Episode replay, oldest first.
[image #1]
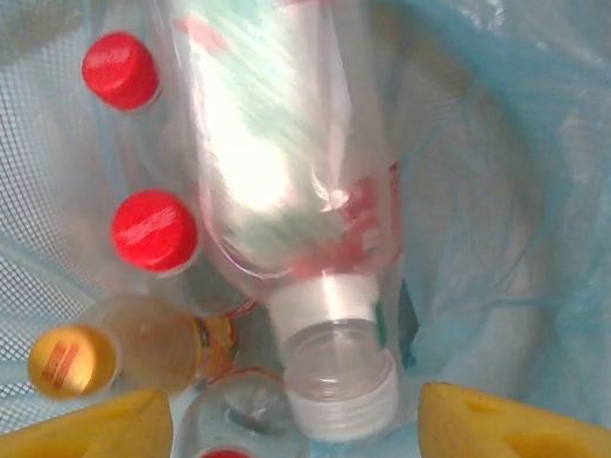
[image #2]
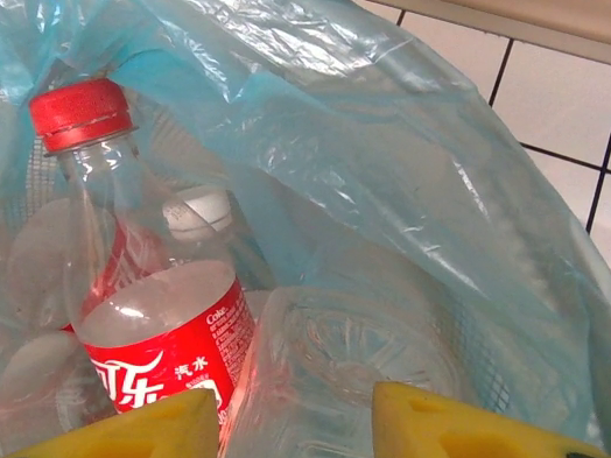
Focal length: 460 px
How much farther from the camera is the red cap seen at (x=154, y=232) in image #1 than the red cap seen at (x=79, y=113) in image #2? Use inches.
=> 1.1 in
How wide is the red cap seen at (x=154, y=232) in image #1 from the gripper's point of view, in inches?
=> 1.2 in
